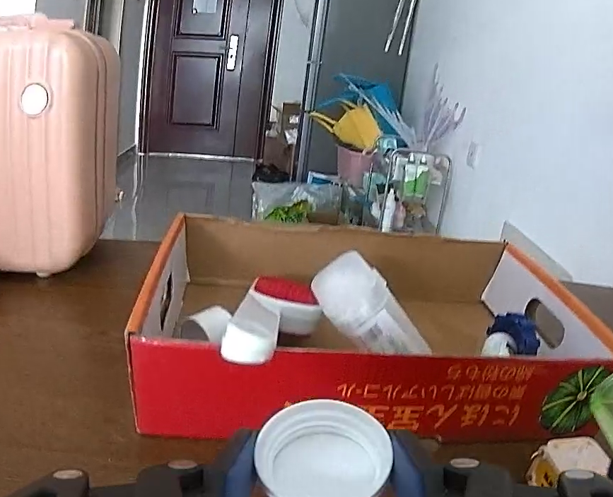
### Find the distance between the surface at (178, 422) and the camera.
0.9 feet

### Give the depth of the surface at (120, 31) relative to the camera.
12.0 feet

### Quick check: how far is the surface at (442, 203) from the surface at (325, 176)?
3.3 feet

### In this image, is the surface at (442, 203) over 20 feet away from the camera? (Y/N)
N

### Next: the surface at (171, 278) or the surface at (343, 115), which is closer to the camera?
the surface at (171, 278)

### The surface at (325, 176): more than 20 feet from the lens or not? (Y/N)
N

### Checking: how far is the surface at (329, 150) from my camera right now?
9.7 feet

